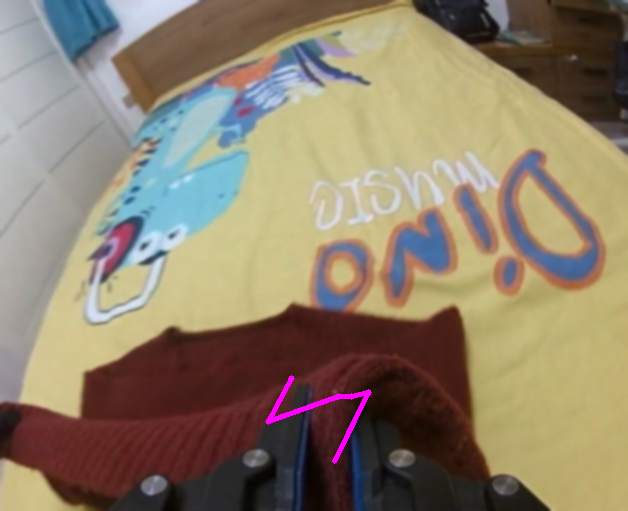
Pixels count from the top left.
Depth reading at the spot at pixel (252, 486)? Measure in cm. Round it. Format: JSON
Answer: {"result_cm": 6}
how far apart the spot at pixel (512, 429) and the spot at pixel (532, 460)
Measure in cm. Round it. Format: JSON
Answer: {"result_cm": 3}
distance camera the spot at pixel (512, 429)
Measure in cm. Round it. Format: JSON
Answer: {"result_cm": 21}
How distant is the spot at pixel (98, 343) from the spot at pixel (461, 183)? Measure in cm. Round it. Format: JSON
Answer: {"result_cm": 65}
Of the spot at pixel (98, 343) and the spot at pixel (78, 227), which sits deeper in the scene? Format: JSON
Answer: {"result": "spot at pixel (78, 227)"}
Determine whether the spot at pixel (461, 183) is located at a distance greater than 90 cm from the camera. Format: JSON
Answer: {"result": false}
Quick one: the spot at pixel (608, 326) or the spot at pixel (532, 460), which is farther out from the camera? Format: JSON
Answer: {"result": "spot at pixel (608, 326)"}
